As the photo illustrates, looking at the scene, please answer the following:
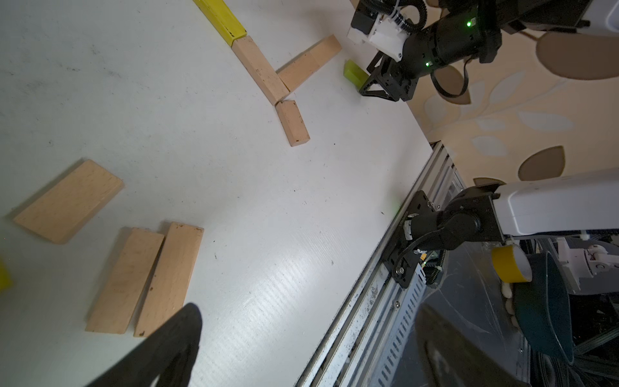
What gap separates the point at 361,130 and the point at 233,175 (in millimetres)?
259

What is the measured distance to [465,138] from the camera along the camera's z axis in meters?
0.549

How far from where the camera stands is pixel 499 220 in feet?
0.929

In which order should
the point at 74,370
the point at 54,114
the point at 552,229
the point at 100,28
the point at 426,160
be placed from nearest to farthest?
the point at 74,370 → the point at 54,114 → the point at 100,28 → the point at 552,229 → the point at 426,160

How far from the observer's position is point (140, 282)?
0.581ft

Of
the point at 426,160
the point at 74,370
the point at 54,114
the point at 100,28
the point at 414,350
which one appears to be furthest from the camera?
the point at 426,160

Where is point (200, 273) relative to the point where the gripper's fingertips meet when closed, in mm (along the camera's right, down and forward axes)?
(-106, 25, 118)

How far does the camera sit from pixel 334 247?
0.309m

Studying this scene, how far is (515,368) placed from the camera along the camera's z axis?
509mm

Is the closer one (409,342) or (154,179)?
(154,179)

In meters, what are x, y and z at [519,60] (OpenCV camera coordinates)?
(0.415, -0.242, 0.420)

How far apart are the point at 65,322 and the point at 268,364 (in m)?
0.173

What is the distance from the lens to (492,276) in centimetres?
55.7

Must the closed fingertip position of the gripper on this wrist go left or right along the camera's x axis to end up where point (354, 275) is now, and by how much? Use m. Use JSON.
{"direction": "right", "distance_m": 0.068}

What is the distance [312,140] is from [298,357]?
26.7cm

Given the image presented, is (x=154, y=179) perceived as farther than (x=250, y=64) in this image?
No

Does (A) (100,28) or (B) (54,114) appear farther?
(A) (100,28)

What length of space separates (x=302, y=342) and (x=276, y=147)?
22.9cm

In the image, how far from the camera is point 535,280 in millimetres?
533

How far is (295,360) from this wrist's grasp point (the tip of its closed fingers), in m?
0.196

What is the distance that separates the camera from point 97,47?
20.9cm

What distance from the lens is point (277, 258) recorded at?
0.849ft

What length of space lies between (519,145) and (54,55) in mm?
766

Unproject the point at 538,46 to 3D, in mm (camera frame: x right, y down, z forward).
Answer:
(425, -253, 397)

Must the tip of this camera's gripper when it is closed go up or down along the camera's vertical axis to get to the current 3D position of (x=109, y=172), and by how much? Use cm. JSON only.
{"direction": "up", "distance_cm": 6.6}

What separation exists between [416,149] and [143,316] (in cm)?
54.1

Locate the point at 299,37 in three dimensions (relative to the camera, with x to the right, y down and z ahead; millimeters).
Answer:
(-14, -250, 371)
